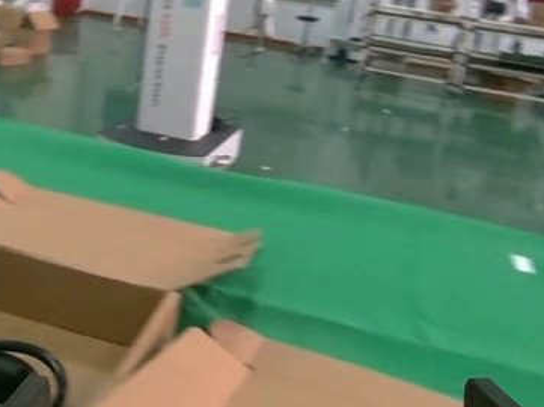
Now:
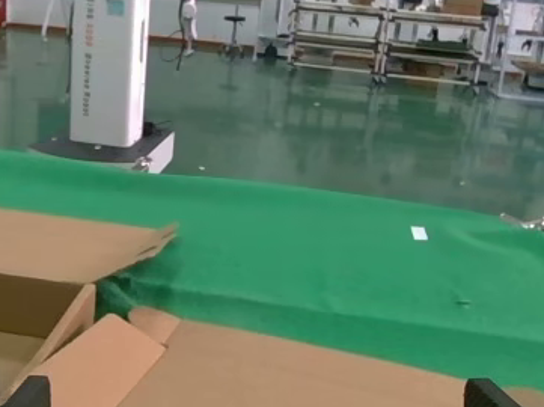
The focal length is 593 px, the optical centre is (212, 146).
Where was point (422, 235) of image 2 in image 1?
[527, 267]
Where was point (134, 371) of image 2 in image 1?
[219, 395]
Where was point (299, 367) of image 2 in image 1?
out of view
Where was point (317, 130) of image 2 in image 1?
[383, 138]
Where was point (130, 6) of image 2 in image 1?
out of view
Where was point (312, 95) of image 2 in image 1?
[382, 102]
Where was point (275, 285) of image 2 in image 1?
[365, 309]
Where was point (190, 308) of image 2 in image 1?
[274, 326]
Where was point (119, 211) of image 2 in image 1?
[197, 211]
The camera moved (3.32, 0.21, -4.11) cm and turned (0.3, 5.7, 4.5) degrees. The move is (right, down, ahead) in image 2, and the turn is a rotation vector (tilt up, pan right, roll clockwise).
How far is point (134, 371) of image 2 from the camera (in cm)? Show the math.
In image 1: (219, 395)
Lens distortion: small
Corrected for the turn = (219, 395) rotated by (-0.3, -5.7, -4.5) degrees = (180, 400)
Parallax in x = 180 - 134 = 46 px
Pixels from centre = 180 - 212 = -32 px
Depth = (focal length × move right - pixels from centre × move ahead) / parallax = (593 × 3.32 - (-32) × (-4.11)) / 46 = (1968.76 - 131.52) / 46 = 1837.24 / 46 = 39.9 cm
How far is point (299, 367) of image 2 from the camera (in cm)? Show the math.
In image 1: out of view, so can't triangulate
Depth ≈ 43.5 cm
